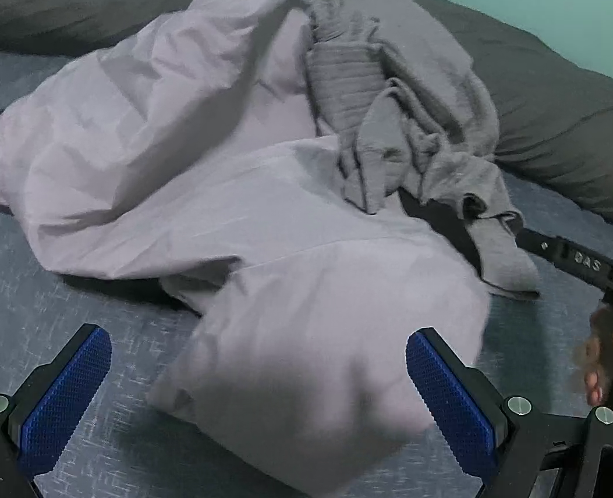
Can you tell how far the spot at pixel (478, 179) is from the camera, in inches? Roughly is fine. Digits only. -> 16
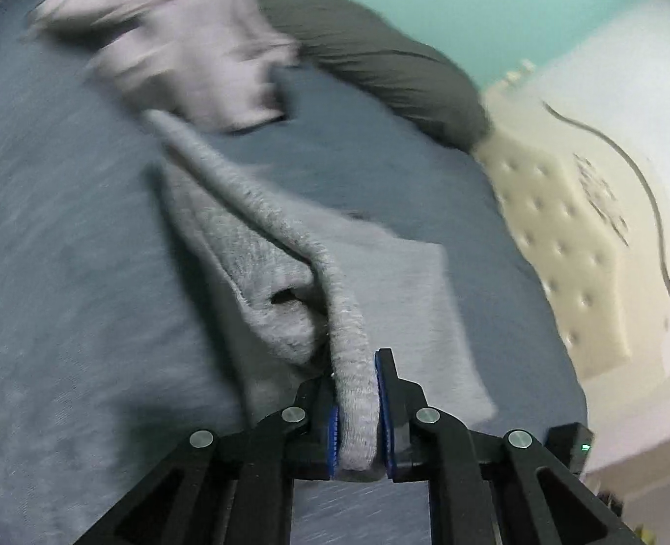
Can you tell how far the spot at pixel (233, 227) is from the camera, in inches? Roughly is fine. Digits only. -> 6
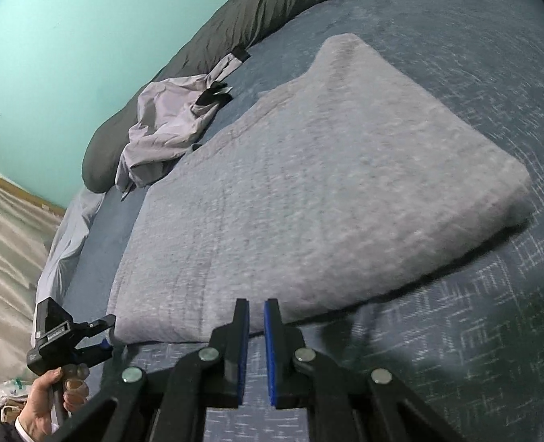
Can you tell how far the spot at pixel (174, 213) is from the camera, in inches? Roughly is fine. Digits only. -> 13
